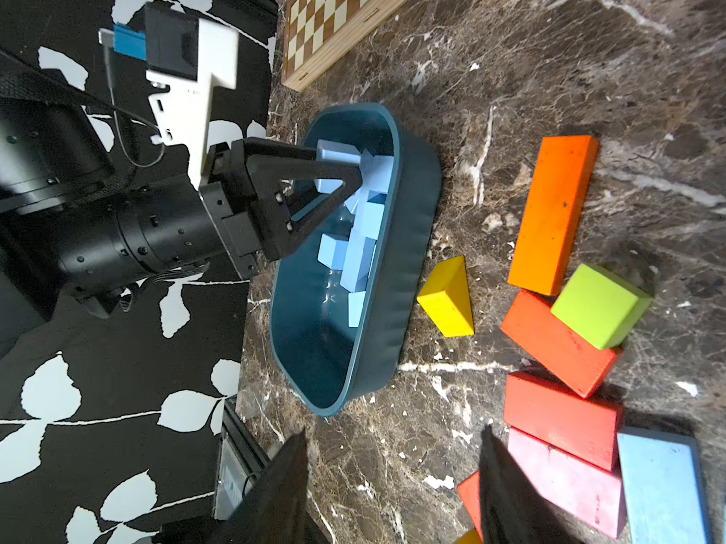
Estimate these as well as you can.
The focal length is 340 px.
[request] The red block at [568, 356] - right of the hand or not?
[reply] yes
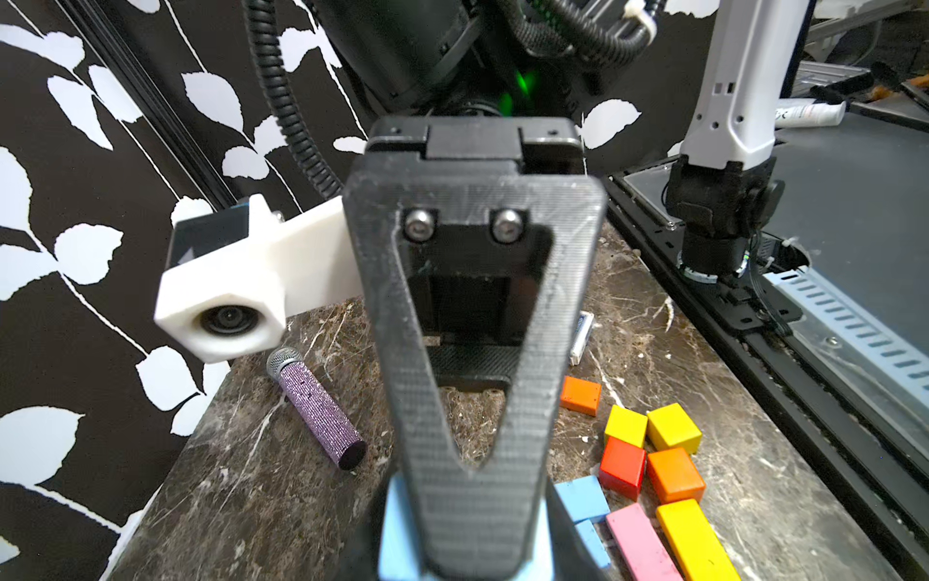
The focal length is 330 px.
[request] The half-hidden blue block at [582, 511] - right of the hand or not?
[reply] yes
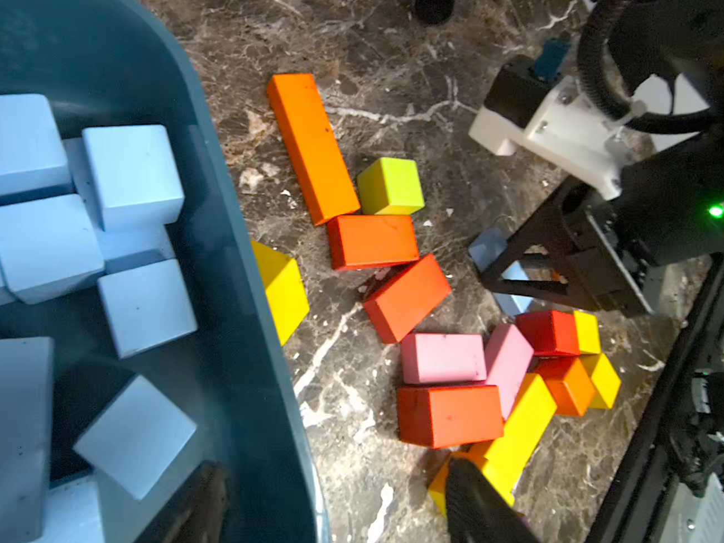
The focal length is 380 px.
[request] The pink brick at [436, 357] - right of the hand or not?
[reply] yes
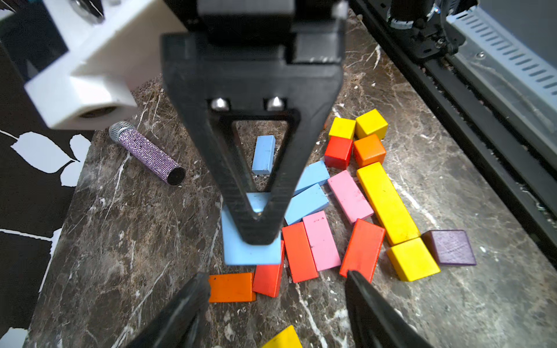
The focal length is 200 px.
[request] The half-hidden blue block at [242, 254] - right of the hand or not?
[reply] no
